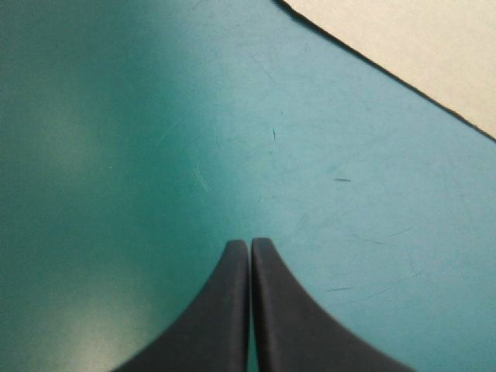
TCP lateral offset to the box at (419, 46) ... right: 117 millimeters
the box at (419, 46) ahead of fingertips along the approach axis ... 170 millimeters
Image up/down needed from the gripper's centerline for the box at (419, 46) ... up
